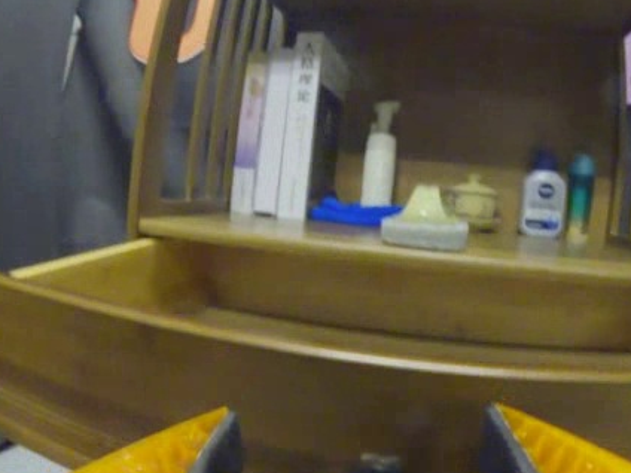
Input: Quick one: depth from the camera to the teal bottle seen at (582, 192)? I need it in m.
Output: about 0.62 m
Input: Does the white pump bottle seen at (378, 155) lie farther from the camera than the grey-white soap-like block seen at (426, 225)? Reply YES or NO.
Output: YES
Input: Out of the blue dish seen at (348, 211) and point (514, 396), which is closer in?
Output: point (514, 396)
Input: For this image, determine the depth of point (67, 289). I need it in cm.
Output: about 32 cm
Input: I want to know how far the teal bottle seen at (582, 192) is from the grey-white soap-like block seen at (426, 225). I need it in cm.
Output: about 38 cm
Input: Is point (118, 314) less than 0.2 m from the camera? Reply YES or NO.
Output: YES
